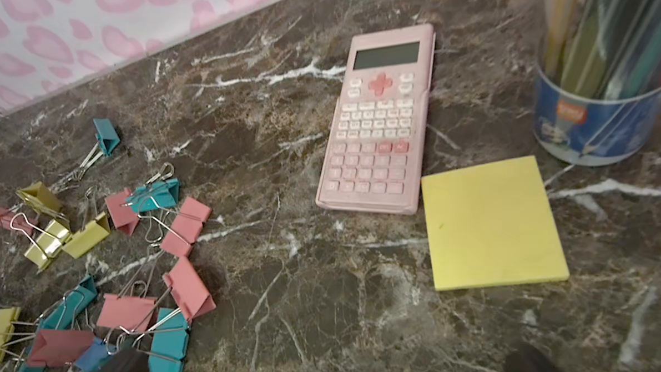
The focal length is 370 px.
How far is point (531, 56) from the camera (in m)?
0.29
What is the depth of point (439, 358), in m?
0.23
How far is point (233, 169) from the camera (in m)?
0.38
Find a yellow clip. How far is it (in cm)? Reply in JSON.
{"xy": [86, 239], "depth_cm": 41.6}
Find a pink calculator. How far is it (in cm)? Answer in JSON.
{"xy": [371, 174], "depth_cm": 28.9}
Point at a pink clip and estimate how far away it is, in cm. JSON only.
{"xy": [189, 292], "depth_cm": 31.4}
